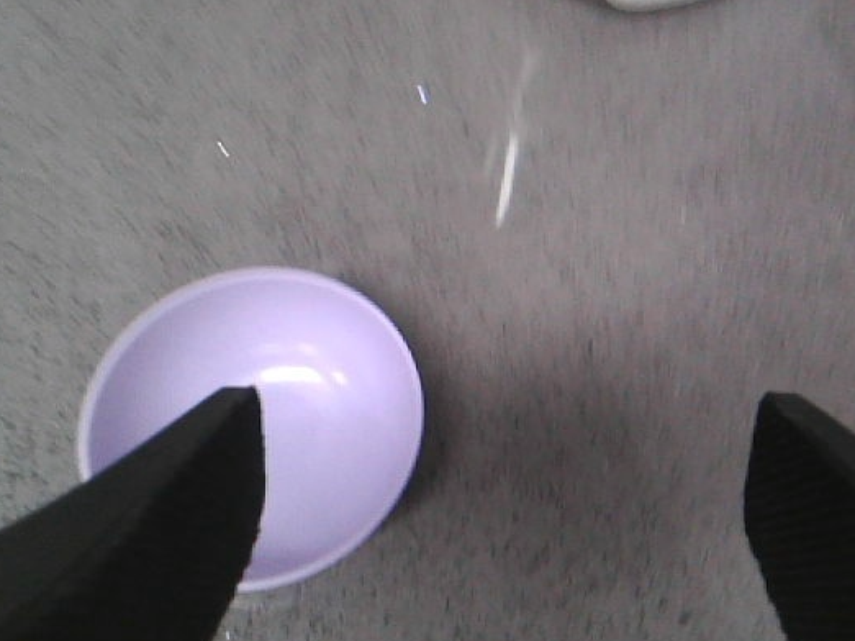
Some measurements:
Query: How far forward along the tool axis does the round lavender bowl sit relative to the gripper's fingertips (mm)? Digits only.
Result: 246
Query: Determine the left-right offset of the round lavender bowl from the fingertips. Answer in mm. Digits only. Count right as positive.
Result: -85
